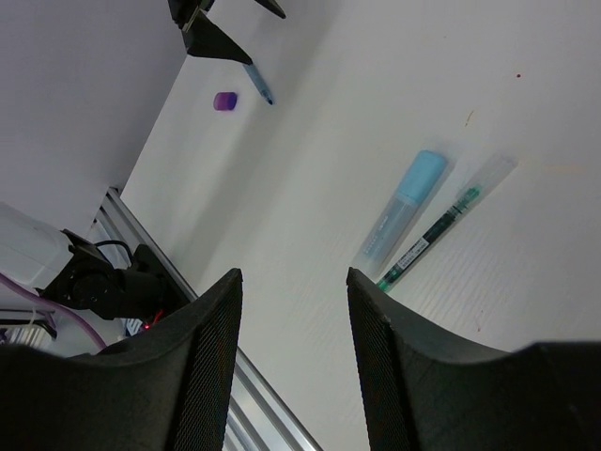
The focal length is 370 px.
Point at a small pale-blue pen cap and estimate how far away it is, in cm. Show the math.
Location: (428, 164)
Edge pixels: (409, 197), (435, 153)
Span in the image = sqrt((435 - 409)^2 + (197 - 153)^2) = 51 px
Real span ≈ 4.1 cm
Depth = focal length * real span / span in the image = 370 * 4.1 / 51 = 29.7 cm
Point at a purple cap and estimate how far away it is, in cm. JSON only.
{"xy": [223, 102], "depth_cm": 50.1}
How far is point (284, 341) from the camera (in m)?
0.362
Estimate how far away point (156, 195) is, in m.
0.591
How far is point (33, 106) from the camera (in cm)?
57.9
